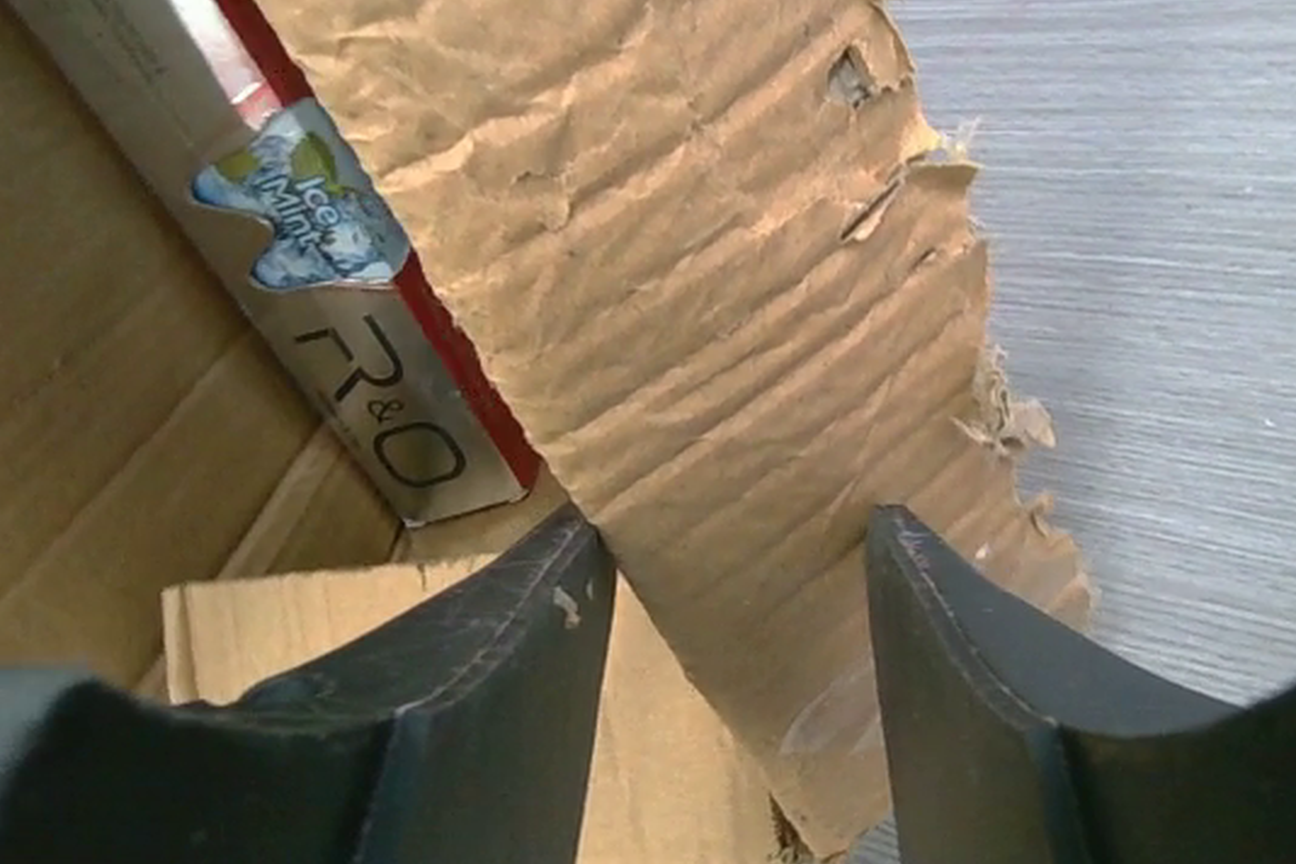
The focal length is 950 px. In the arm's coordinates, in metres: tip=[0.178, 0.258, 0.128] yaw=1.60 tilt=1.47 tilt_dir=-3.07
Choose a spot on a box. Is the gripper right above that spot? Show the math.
Box: pixel (615, 71)
Where the gripper would land: (738, 530)
Offset right in the picture ≈ 0.012 m, ignoring height (the point only appears left of the landing spot because of the viewpoint)
Offset up in the picture ≈ 0.026 m
Picture right, in the arm's axes = (cos(yaw), sin(yaw)) = (cos(1.60), sin(1.60)) = (-0.029, 1.000)
Picture up, in the arm's axes = (-sin(yaw), cos(yaw)) = (-1.000, -0.029)
Move = offset right * picture right + offset up * picture up = 0.012 * (-0.029, 1.000) + 0.026 * (-1.000, -0.029) = (-0.026, 0.011) m
Goal = tip + move = (0.178, 0.258) + (-0.026, 0.011) = (0.152, 0.269) m
Length of the move = sqrt((-0.026)^2 + 0.011^2) = 0.028 m
Lined up (within 0.02 m)? 0.028 >= 0.02, so no
